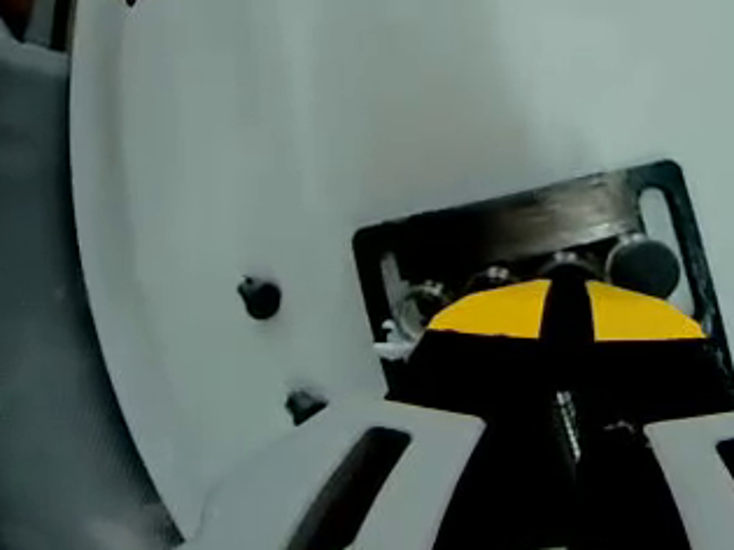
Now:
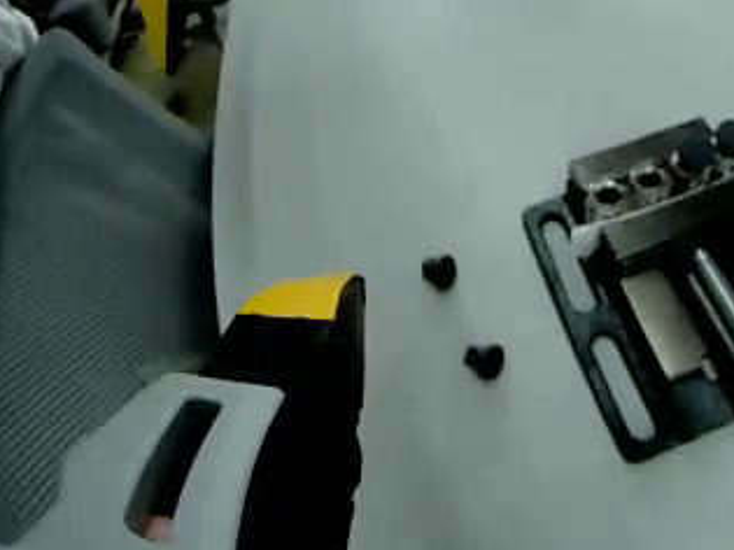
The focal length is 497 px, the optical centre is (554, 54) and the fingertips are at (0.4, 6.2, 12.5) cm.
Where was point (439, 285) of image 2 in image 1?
[257, 314]
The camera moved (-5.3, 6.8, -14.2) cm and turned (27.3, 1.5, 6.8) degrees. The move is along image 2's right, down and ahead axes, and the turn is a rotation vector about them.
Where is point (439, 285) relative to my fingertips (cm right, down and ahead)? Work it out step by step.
Same point in image 1: (257, 314)
Lens distortion: too large to triangulate
Estimated depth: about 23.1 cm
Right of the camera: about -6.0 cm
Down from the camera: about 11.9 cm
From the fingertips = (right, down, depth) - fingertips = (-6.0, 11.9, 23.1) - (0.4, 6.2, 12.5) = (-6.4, 5.7, 10.6) cm
Between the fingers? no
